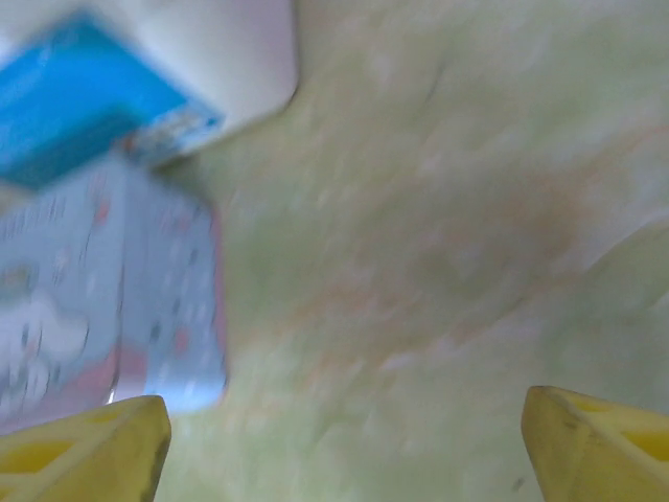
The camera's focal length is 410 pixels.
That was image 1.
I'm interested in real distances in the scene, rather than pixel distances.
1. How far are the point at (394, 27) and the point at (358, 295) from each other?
17.1 cm.
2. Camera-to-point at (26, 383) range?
18.9 cm.
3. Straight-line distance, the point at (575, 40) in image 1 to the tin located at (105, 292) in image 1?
25.8 cm.
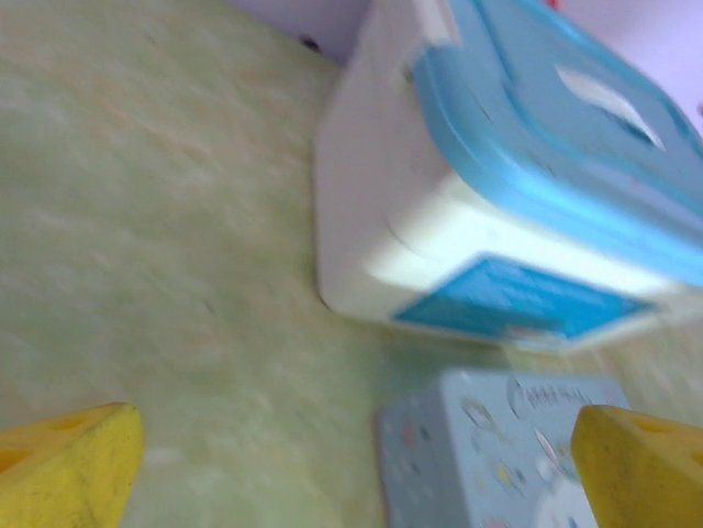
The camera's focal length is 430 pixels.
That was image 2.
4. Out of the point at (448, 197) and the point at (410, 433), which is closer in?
The point at (448, 197).
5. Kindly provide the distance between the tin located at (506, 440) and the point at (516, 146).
15.7 cm.
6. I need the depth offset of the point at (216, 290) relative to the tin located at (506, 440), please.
4.3 cm.
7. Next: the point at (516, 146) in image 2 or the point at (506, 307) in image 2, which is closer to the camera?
The point at (516, 146) in image 2.
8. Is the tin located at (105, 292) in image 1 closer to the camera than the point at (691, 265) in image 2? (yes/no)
Yes.
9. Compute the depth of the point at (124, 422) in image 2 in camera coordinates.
8.7 cm.
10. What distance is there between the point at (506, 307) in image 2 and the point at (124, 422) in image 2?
26.5 cm.
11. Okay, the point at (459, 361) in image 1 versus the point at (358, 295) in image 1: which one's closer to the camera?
The point at (459, 361) in image 1.
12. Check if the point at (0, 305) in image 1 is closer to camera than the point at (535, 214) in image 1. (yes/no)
No.
